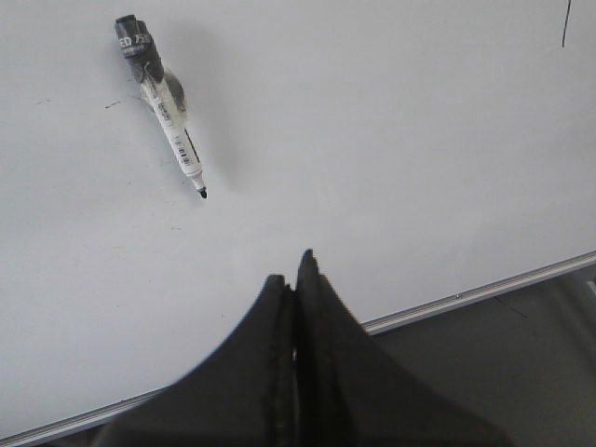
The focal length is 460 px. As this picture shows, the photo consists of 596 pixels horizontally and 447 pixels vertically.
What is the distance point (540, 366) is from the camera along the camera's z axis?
1.136 m

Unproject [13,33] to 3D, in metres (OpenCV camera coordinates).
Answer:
(-0.185, -0.110, 0.299)

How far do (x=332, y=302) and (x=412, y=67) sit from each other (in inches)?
12.62

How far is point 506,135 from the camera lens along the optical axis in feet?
1.409

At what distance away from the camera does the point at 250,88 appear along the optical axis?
35.3cm

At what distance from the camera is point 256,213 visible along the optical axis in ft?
1.286

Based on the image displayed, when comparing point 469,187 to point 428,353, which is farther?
point 428,353

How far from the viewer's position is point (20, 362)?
0.383 meters

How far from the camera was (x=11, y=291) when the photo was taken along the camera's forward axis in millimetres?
359

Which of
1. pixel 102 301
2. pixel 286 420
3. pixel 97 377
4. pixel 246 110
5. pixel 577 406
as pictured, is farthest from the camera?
pixel 577 406

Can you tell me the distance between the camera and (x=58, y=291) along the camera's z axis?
370 mm

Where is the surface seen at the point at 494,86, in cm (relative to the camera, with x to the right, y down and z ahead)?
(17.3, -10.3, 40.7)

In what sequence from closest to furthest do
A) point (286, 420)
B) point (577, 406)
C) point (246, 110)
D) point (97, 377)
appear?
point (286, 420), point (246, 110), point (97, 377), point (577, 406)

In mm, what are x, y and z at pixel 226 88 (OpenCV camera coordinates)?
(-55, -87, 348)

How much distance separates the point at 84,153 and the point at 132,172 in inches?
1.41

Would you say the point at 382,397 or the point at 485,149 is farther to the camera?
the point at 485,149

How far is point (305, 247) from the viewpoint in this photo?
0.417m

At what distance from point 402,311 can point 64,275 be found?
321 mm

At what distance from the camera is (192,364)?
0.432m

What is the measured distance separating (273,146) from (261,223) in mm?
69

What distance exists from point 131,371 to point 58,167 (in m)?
0.197

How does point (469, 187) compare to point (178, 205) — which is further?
point (469, 187)

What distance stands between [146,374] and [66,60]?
0.912ft
